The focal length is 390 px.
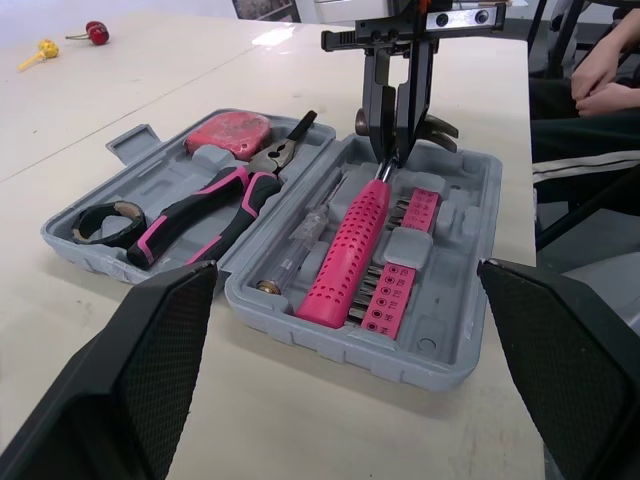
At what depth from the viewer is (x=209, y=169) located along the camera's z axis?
0.29 meters

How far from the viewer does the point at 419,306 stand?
0.20 meters

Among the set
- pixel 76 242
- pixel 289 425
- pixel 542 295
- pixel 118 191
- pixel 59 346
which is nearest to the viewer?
pixel 542 295

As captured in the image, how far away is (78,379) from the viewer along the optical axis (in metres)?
0.06

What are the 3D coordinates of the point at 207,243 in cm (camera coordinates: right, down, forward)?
(-6.8, 0.2, 23.8)

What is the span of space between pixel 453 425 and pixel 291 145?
0.23 meters

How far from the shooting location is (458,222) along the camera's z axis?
9.51 inches

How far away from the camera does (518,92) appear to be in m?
0.44

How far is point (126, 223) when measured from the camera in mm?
240

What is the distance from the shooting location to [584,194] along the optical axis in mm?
891

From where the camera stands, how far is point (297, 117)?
39.1 cm

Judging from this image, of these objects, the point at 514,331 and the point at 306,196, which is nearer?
the point at 514,331

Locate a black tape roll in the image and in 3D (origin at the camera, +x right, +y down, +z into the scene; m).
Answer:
(83, 226), at (-0.142, -0.009, 0.234)

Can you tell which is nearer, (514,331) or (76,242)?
(514,331)

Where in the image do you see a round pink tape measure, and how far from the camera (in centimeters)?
(228, 131), 32.1 centimeters

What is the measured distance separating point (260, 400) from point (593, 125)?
38.20 inches

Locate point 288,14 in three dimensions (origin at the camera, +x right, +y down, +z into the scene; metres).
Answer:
(-0.081, -0.620, 1.058)

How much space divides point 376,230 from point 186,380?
0.525 feet

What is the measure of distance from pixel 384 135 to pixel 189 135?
6.42 inches
